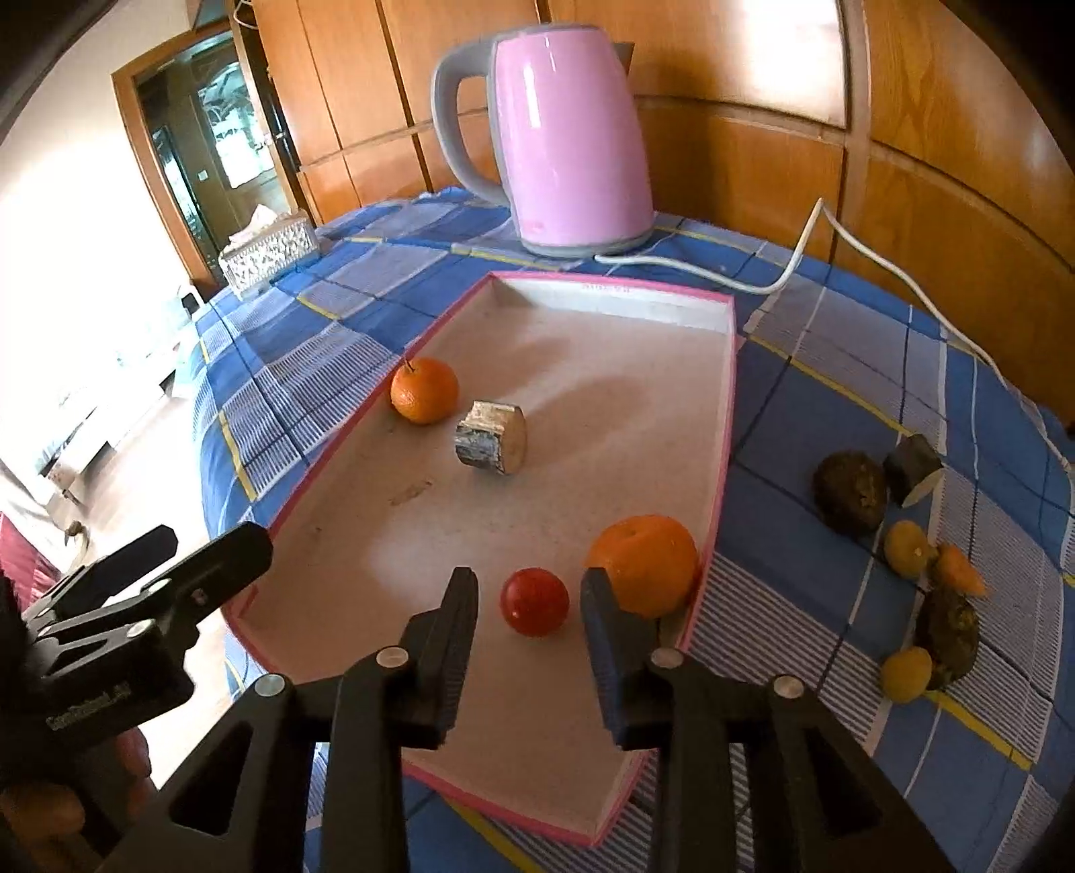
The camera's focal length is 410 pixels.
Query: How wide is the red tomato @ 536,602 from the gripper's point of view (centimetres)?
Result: 2.5
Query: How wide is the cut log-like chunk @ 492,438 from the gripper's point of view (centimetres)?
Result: 3.5
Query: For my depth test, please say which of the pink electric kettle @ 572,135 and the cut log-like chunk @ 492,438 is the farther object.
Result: pink electric kettle
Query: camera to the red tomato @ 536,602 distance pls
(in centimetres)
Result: 13.8
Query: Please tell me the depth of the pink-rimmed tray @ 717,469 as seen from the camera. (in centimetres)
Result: 16.2
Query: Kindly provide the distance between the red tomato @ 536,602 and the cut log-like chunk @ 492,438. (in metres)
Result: 0.075
